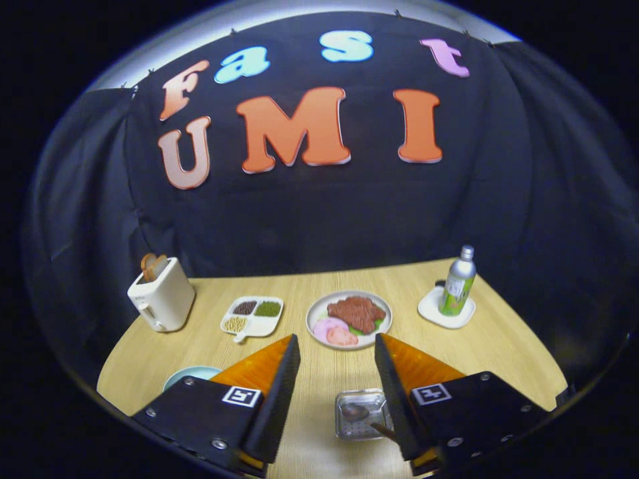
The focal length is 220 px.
**The black cloth wall at 331,213 — depth in inches?**
27.6 inches

**Which object, the pale wooden table at 319,372 or pixel 297,197, has more distance to the camera?**
Pixel 297,197

**Could you estimate how far pixel 193,256 is from the camera in inches?**
35.2 inches

**Checking: how far is pixel 214,270 from my camera right now in inches?**
35.6 inches

**i need the depth for pixel 343,360
I need it in inches.**
14.6 inches

**which is deeper pixel 239,158 or pixel 325,383**
Pixel 239,158

